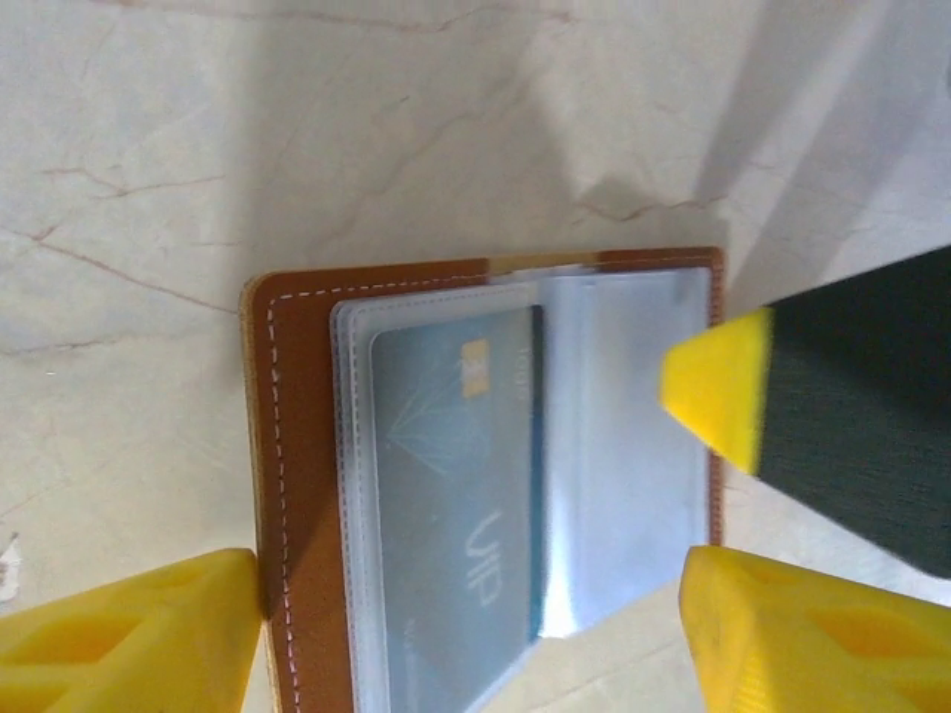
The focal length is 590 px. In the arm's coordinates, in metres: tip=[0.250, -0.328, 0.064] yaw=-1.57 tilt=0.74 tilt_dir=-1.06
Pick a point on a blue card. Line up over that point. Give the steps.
Blue card: at (456, 412)
Where the gripper would land: (386, 527)
Gap right in the picture: about 0.018 m
Gap up in the picture: about 0.021 m
Picture right, in the arm's axes = (cos(yaw), sin(yaw)) = (cos(-1.57), sin(-1.57)) = (0.001, -1.000)
Picture up, in the arm's axes = (-sin(yaw), cos(yaw)) = (1.000, 0.001)
Move = gap right * picture right + gap up * picture up = 0.018 * (0.001, -1.000) + 0.021 * (1.000, 0.001) = (0.021, -0.018) m
Target = tip + move = (0.250, -0.328) + (0.021, -0.018) = (0.271, -0.346) m
Distance to move = sqrt(0.021^2 + (-0.018)^2) = 0.028 m
Lined up to begin with (within 0.02 m)? 0.028 >= 0.02, so no
